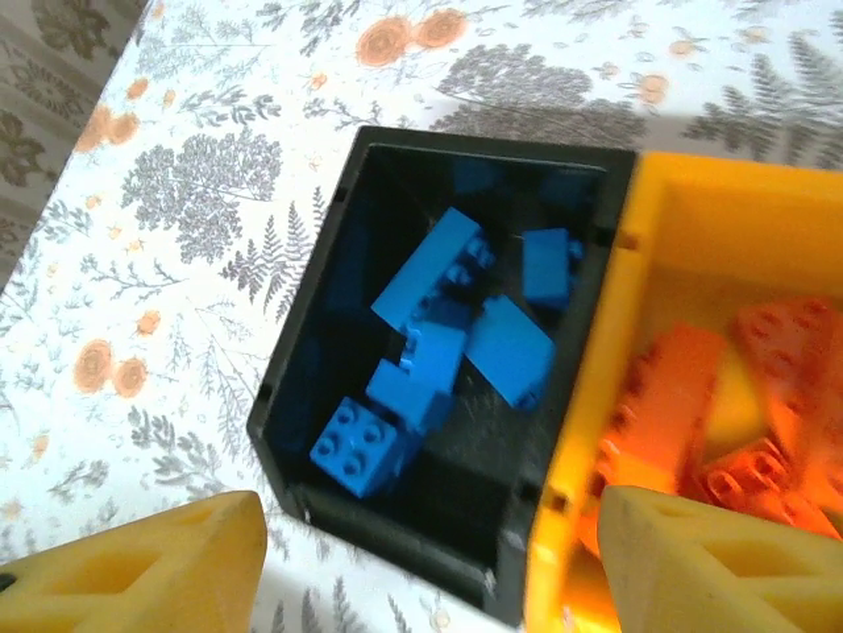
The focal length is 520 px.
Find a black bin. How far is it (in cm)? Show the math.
Position in the image: (455, 521)
Endpoints: (376, 554), (479, 138)
Apparent size = √((479 − 376)² + (554 − 138)²) = 429 px
Physical size ≈ 18.0 cm
Distance = focal length × physical size ÷ apparent size = 520 × 18.0 ÷ 429 = 21.8 cm
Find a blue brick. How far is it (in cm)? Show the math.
Position in the image: (510, 350)
Endpoints: (485, 377), (537, 327)
Apparent size = √((537 − 485)² + (377 − 327)²) = 72 px
Physical size ≈ 3.1 cm
Distance = focal length × physical size ÷ apparent size = 520 × 3.1 ÷ 72 = 22.4 cm
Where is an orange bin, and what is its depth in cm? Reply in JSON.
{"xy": [718, 236], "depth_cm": 19.3}
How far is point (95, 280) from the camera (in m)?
0.390
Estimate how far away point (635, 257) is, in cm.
17.0
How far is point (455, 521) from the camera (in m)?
0.242
